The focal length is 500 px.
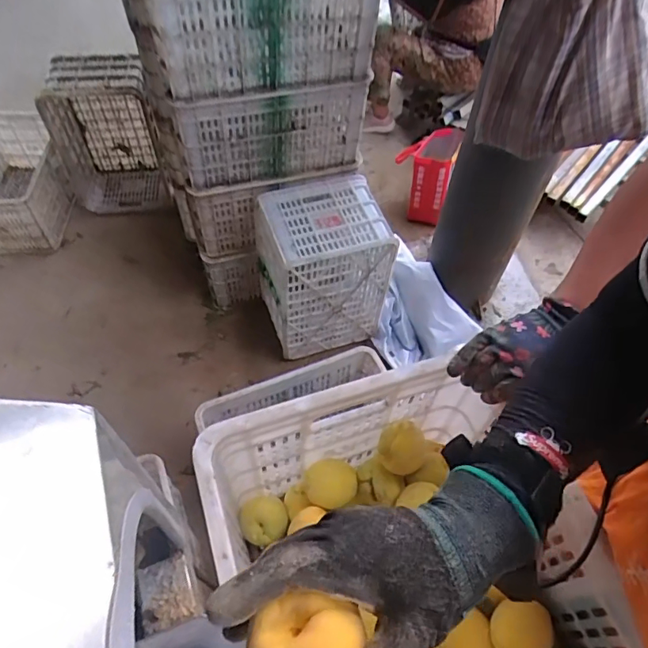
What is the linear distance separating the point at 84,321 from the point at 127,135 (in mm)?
947

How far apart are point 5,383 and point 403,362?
4.420 ft

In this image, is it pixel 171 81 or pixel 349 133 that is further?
pixel 349 133

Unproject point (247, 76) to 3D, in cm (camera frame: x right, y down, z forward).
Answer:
(-19.0, -61.6, 124.1)

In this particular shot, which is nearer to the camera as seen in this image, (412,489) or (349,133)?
(412,489)

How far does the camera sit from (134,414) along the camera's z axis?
1692 millimetres

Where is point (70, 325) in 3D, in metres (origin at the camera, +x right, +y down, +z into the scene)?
(-0.908, 0.007, 1.785)

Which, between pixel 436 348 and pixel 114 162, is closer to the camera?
pixel 436 348

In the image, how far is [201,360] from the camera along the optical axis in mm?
1769

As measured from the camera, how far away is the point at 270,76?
4.181ft

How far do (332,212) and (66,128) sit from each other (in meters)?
1.22

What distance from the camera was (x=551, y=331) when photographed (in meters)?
0.54

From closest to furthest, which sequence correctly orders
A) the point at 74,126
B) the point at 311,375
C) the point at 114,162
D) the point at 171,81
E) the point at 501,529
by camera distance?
the point at 501,529
the point at 171,81
the point at 311,375
the point at 74,126
the point at 114,162

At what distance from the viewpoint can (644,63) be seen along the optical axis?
940 mm

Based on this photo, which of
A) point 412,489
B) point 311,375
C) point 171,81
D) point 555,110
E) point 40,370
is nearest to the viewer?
point 412,489

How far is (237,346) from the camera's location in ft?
5.96

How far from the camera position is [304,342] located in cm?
172.6

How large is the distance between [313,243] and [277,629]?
1.22 m

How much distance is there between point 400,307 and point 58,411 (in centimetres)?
168.6

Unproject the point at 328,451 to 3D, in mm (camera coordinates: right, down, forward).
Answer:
(6, 170, 667)

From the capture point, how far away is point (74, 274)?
77.06 inches

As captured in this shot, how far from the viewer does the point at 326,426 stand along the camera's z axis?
1.948ft

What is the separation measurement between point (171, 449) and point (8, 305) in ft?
2.62
